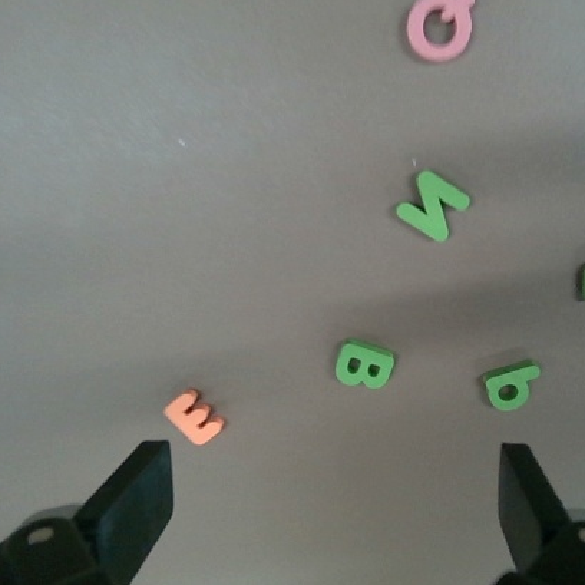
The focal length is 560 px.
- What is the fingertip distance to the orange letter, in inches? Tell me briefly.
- Around 7.5 inches, I'd say.
